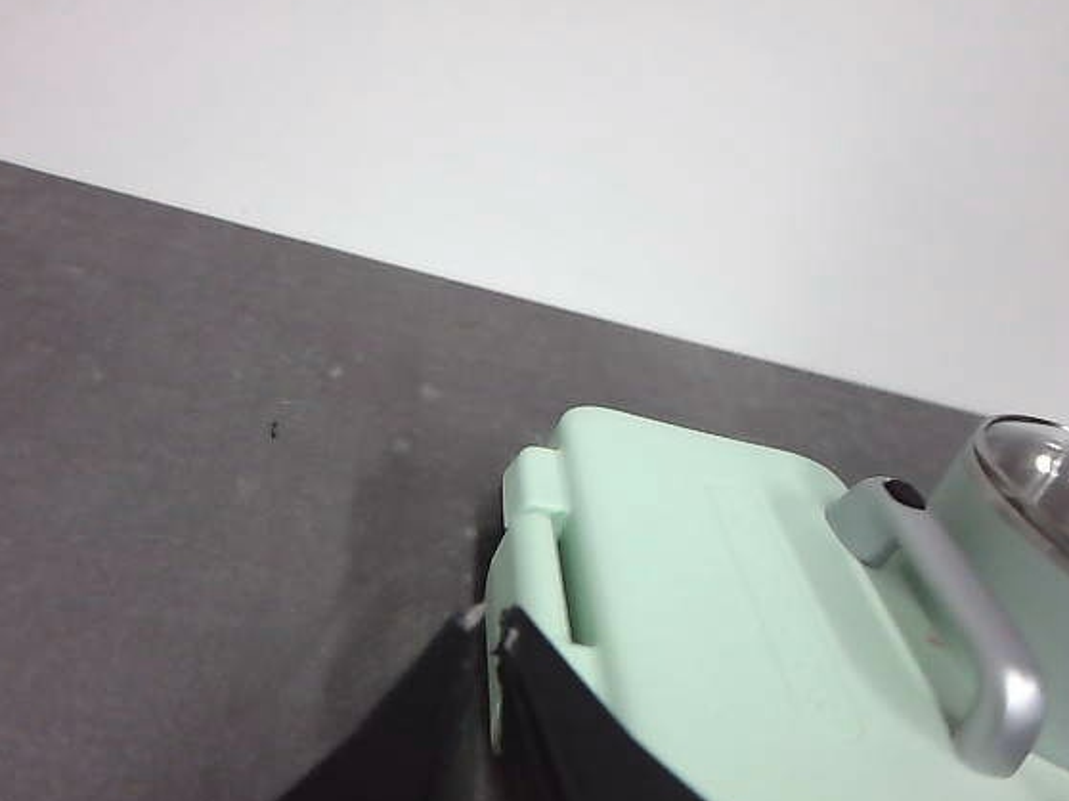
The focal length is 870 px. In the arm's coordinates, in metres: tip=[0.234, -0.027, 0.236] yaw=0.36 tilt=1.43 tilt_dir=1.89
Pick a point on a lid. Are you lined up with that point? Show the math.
Lid: pixel (1033, 457)
Going straight down, the gripper lands: below the picture
Error right in the picture ≈ 0.306 m
Error up in the picture ≈ 0.292 m
Picture right, in the arm's axes = (cos(yaw), sin(yaw)) = (cos(0.36), sin(0.36)) = (0.936, 0.352)
Picture up, in the arm's axes = (-sin(yaw), cos(yaw)) = (-0.352, 0.936)
Move = error right * picture right + error up * picture up = 0.306 * (0.936, 0.352) + 0.292 * (-0.352, 0.936) = (0.184, 0.381) m
New position = tip + move = (0.234, -0.027) + (0.184, 0.381) = (0.418, 0.354) m
Length of the move = sqrt(0.184^2 + 0.381^2) = 0.423 m
Lined up (within 0.02 m)? 0.423 >= 0.02, so no
